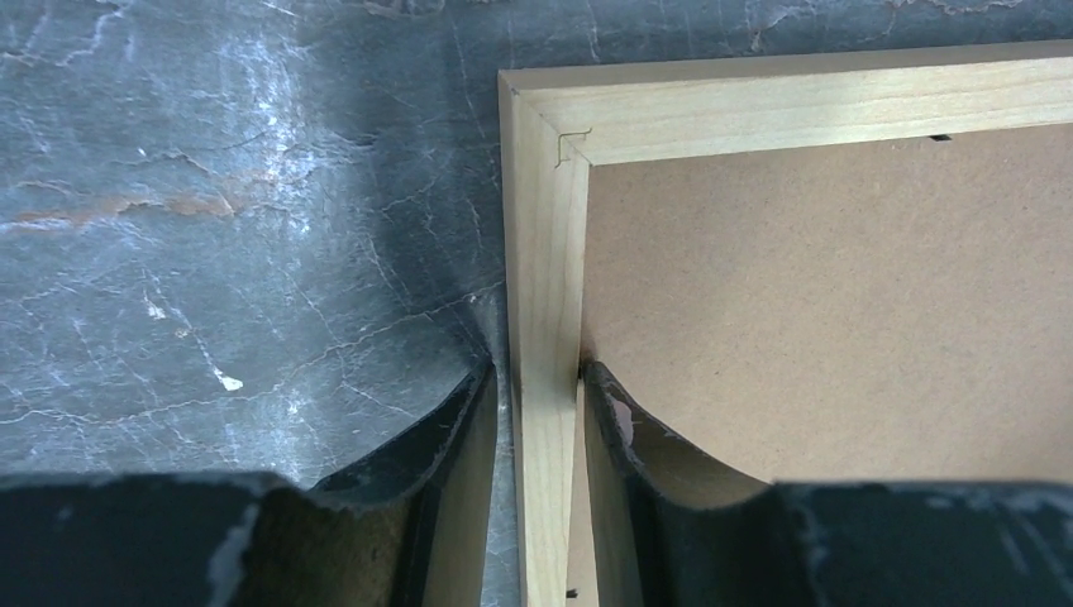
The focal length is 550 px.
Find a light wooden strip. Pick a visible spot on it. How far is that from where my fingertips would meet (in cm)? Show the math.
Where the fingertips would meet: pixel (538, 373), depth: about 14.9 cm
Light wooden strip: pixel (545, 176), depth: about 11.1 cm
Forward = object depth - fingertip depth = 11.1 - 14.9 = -3.8 cm
Right of the fingertips: about 0.2 cm
Down from the fingertips: about -4.5 cm
Distance = sqrt(forward^2 + right^2 + down^2) = sqrt((-3.8)^2 + 0.2^2 + (-4.5)^2) = 5.9 cm
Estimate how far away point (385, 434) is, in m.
0.158
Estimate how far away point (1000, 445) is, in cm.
22.8
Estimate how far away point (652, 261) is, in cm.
13.9
